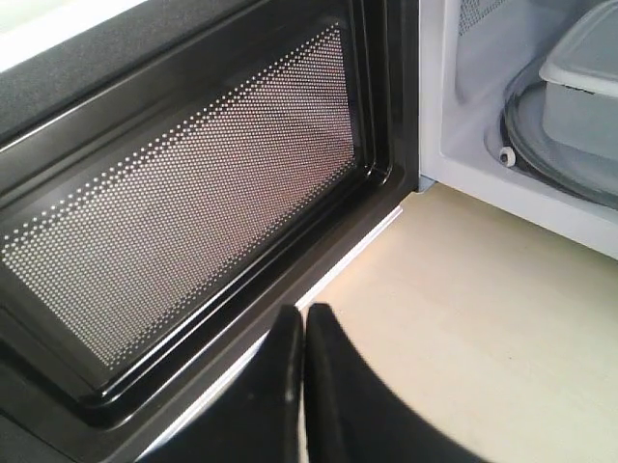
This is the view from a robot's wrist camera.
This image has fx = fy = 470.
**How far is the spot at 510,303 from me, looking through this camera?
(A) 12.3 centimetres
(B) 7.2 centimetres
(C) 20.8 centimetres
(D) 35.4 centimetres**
(D) 35.4 centimetres

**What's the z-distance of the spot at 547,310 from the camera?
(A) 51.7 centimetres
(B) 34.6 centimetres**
(B) 34.6 centimetres

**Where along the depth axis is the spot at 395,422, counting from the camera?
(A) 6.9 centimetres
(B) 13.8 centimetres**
(A) 6.9 centimetres

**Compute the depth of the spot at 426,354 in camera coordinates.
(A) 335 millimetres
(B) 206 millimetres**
(A) 335 millimetres

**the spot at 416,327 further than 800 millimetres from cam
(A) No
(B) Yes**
(A) No

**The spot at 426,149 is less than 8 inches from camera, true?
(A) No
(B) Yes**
(A) No

